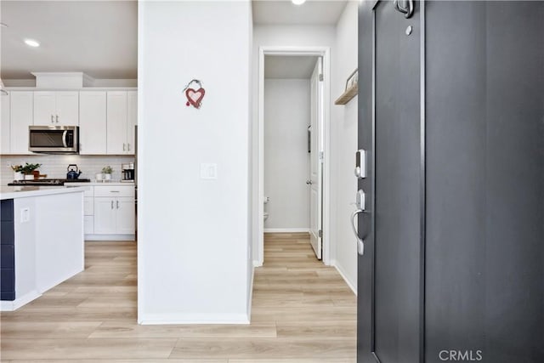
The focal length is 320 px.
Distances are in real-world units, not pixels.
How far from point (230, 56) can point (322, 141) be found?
70.1 inches

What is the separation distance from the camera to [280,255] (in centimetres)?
414

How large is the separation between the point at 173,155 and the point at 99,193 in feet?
11.4

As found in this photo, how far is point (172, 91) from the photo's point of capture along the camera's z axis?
2.25 metres

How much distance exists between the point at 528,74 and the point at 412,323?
0.67 metres

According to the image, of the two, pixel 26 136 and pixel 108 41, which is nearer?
pixel 108 41

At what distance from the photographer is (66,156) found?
552 cm

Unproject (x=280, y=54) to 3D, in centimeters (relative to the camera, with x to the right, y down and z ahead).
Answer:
(10, -146, 373)

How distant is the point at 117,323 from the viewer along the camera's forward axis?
2.25 metres

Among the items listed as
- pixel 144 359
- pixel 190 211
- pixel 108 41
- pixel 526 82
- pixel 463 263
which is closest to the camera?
pixel 526 82

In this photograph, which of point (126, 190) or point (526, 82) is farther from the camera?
point (126, 190)

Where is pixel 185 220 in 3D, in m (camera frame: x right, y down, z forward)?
(-0.60, 0.27, 2.27)

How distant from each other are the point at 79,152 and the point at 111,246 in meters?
1.70

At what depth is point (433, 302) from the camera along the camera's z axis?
2.64 ft

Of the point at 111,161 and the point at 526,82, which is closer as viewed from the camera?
the point at 526,82

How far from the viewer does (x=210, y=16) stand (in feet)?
7.33

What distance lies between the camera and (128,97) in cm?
514

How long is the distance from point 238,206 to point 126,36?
2955mm

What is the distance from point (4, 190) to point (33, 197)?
0.95 ft

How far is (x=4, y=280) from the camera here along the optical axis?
2.51 meters

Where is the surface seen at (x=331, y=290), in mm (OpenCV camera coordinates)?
(530, 976, 2908)

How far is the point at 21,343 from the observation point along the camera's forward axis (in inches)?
78.3

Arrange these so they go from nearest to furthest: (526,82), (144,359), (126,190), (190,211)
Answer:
(526,82) < (144,359) < (190,211) < (126,190)
